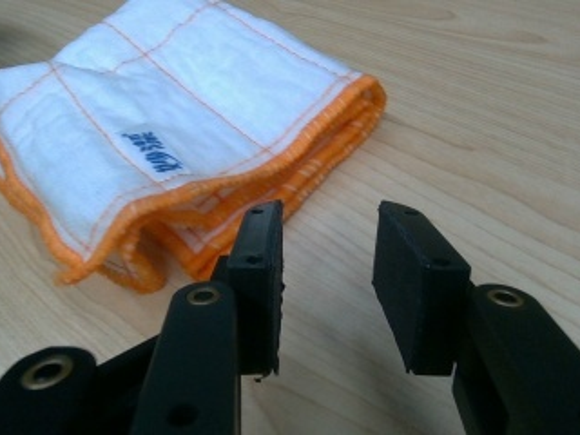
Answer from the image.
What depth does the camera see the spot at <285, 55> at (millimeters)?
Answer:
171 mm
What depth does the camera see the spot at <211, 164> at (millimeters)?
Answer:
140 mm
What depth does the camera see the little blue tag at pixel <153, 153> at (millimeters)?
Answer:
133 mm
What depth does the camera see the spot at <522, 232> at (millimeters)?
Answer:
146 mm
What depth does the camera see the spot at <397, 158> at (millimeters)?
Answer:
170 mm
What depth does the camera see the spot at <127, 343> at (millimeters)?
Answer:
133 mm
